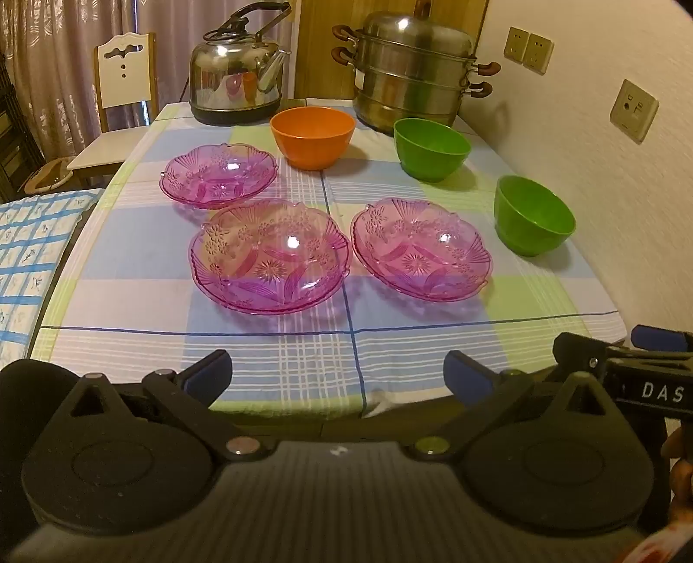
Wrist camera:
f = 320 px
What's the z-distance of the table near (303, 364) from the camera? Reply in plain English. The distance from the camera to the table near (303, 364) is 30.4 centimetres.
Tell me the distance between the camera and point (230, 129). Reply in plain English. From the look of it, point (230, 129) is 62.0 centimetres from the camera.
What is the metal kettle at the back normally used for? It is normally used for boiling water.
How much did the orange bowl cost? I can't tell the bowl's price from a photo.
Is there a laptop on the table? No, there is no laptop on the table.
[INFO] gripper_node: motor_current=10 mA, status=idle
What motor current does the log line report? 10 mA
